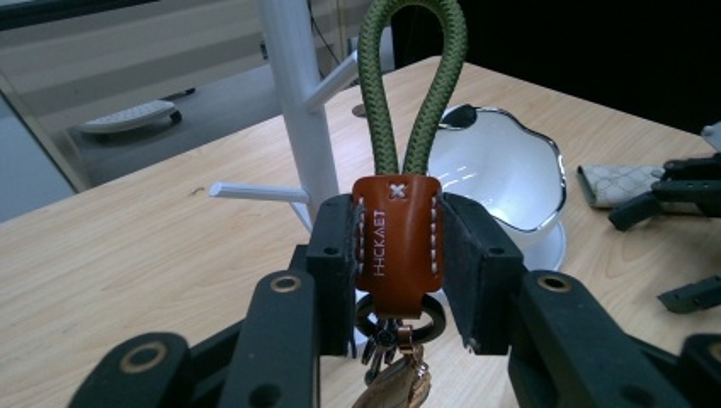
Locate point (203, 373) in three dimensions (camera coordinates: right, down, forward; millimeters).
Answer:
(-28, 30, 66)

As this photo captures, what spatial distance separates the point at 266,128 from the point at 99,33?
1.033 m

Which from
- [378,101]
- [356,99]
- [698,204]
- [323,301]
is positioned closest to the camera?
[323,301]

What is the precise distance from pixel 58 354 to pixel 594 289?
1.411 feet

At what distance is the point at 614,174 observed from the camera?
370mm

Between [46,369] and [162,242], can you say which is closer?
[46,369]

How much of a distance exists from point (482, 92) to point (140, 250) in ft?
1.669

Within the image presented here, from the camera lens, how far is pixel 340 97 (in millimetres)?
595

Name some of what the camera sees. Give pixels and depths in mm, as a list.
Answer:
- white pegged stand [293,111]: 164 mm
- keychain [397,242]: 96 mm
- white bowl [502,170]: 341 mm

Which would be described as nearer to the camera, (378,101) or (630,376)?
(630,376)

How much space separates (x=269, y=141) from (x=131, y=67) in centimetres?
107.6

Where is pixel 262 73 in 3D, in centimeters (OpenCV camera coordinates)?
(-63.9, -85.0, 239.8)

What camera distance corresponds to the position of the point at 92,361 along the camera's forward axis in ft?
0.920

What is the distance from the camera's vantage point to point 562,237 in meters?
0.324

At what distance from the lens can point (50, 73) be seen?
1.153 m

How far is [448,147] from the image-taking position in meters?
0.336

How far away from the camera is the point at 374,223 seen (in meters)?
0.099

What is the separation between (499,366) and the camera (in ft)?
0.846
